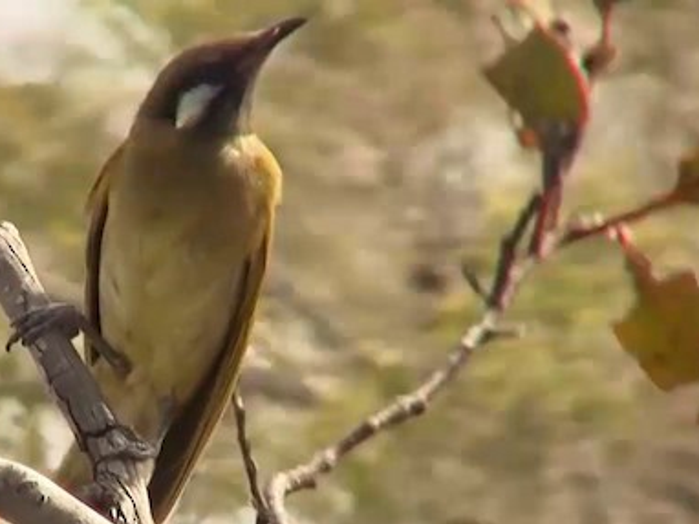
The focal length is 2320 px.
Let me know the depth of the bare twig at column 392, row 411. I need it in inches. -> 19.6
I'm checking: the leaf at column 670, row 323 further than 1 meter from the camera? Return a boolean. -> false
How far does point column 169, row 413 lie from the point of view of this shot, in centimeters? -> 59.1
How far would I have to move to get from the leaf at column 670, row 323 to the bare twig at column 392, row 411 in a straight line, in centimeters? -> 6.2
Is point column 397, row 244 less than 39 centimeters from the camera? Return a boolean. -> false
